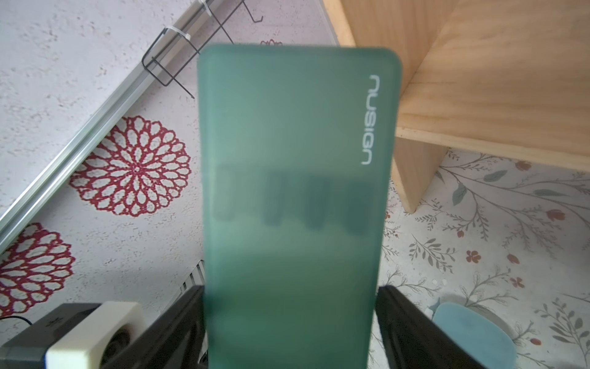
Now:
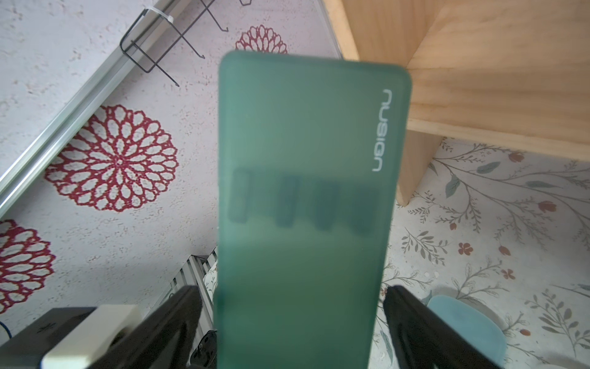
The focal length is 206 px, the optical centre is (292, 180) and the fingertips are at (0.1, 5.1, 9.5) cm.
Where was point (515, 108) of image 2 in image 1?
[513, 121]
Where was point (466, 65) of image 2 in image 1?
[467, 79]
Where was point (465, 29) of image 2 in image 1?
[466, 45]
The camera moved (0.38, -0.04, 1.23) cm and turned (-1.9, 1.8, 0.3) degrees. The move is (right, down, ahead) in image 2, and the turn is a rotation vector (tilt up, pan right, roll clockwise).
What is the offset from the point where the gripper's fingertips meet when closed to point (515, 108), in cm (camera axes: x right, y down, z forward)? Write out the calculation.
Match in image 1: (513, 121)
Lens distortion: small, but non-square pixels can throw off triangulation
Estimated depth ≈ 14.0 cm
Right of the camera ≈ 15.2 cm
Down from the camera ≈ -4.6 cm
Offset = (right, down, depth) - fingertips = (15.2, -4.6, 14.0) - (0.1, 5.1, 9.5) = (15.1, -9.7, 4.5) cm
Would the fingertips close on that exact spot? no
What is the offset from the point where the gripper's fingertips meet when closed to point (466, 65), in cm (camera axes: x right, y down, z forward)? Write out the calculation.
Match in image 1: (467, 79)
Lens distortion: small
Corrected for the turn = (467, 79) rotated by (1.9, -1.8, -0.3) degrees = (458, 72)
Shift in x = 458 - 466 = -8 px, too small to triangulate
Estimated depth ≈ 17.3 cm
Right of the camera ≈ 14.7 cm
Down from the camera ≈ -9.1 cm
Offset = (right, down, depth) - fingertips = (14.7, -9.1, 17.3) - (0.1, 5.1, 9.5) = (14.6, -14.2, 7.8) cm
Would the fingertips close on that exact spot? no
